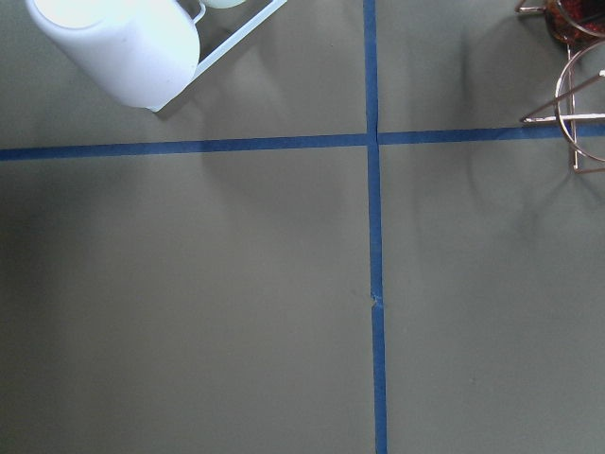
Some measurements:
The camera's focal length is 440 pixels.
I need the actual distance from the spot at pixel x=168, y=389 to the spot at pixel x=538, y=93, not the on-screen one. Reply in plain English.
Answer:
About 16 in, straight-line.
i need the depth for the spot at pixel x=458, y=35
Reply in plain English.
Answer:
The spot at pixel x=458, y=35 sits about 14 in away.
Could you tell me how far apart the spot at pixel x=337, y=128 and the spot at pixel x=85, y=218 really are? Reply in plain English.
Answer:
My estimate is 9 in.
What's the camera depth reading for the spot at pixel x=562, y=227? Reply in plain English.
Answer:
14 in, roughly.
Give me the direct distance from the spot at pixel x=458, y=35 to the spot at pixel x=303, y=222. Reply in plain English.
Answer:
The distance is about 8 in.
